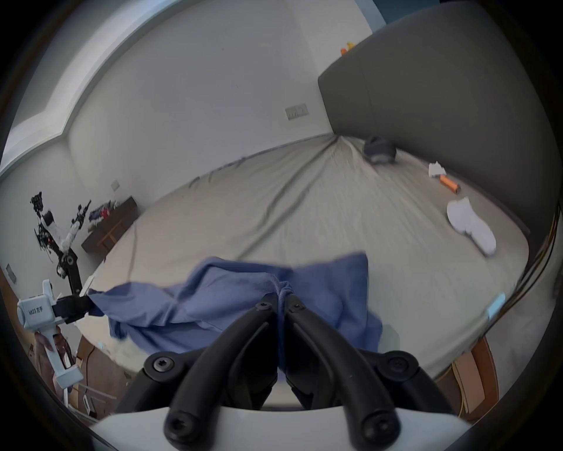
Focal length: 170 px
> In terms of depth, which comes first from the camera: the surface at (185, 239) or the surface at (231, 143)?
surface at (185, 239)
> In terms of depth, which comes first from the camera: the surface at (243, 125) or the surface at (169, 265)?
surface at (169, 265)
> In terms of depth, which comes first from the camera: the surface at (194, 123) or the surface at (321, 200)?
surface at (321, 200)
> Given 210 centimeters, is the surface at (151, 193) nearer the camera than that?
Yes
